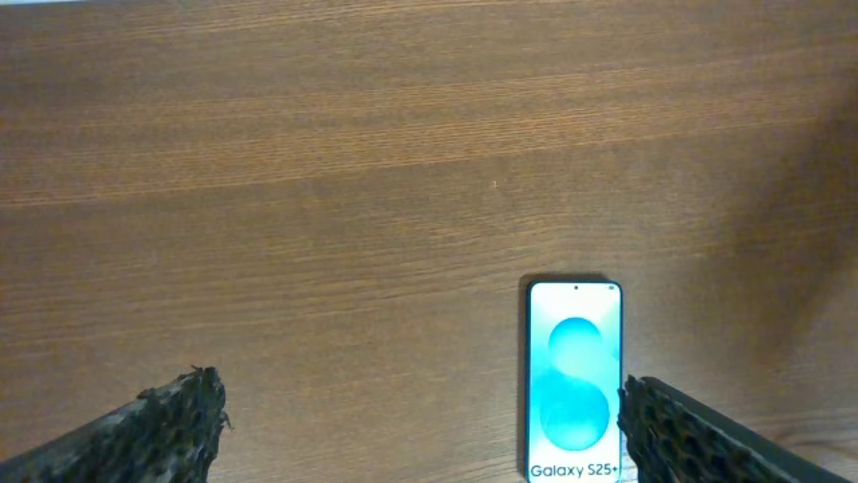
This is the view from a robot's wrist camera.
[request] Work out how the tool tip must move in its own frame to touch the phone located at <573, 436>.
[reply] right 11.2 centimeters; down 21.2 centimeters; forward 16.6 centimeters
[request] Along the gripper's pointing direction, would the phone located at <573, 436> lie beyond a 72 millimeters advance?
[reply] yep
